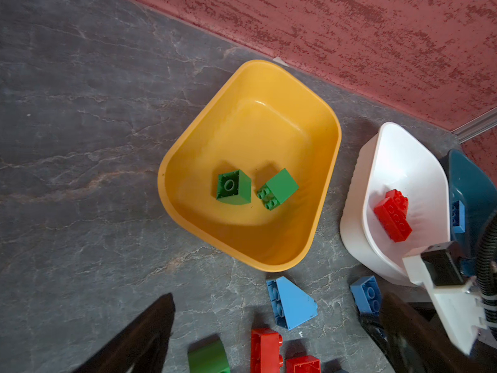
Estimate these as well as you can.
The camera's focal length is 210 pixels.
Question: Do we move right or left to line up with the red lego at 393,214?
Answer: I'd say right.

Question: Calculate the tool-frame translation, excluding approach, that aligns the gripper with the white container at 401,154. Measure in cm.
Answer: In gripper coordinates, pointing the fingers straight at the white container at 401,154 calls for a shift of 24.7 centimeters to the right and 4.7 centimeters down.

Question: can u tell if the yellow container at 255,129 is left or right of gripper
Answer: The answer is left.

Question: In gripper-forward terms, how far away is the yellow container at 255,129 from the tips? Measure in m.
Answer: About 0.262 meters along the axis.

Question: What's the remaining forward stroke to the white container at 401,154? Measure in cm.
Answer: 32.7 centimeters or so.

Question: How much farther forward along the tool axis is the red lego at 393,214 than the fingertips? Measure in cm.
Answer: 23.4 centimeters more.

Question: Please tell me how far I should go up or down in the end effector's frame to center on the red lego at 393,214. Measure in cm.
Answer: In the end effector's frame, the vertical correction needed to align with the red lego at 393,214 is 11.5 centimeters down.

